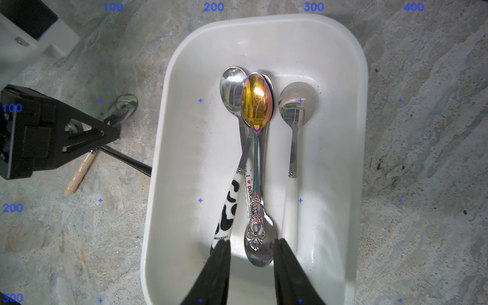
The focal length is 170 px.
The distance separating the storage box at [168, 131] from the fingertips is 12.0 centimeters.
